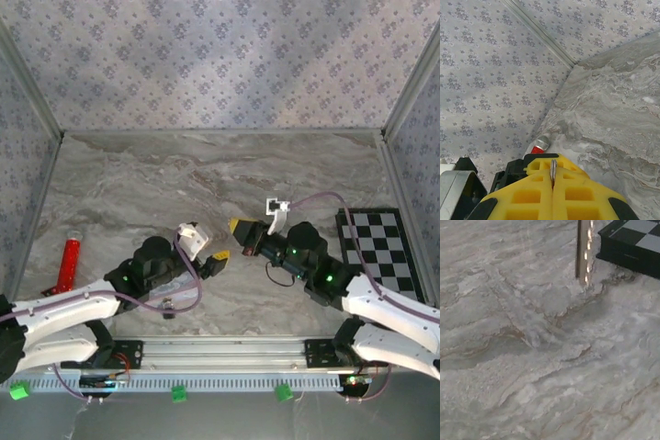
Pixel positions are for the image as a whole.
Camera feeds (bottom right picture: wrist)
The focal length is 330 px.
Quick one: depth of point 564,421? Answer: 300mm
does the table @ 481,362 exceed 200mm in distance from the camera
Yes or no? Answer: Yes
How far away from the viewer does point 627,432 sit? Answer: 293mm
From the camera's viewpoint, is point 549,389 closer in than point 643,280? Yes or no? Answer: Yes
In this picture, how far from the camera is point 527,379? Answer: 334mm
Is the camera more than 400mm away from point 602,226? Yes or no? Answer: Yes
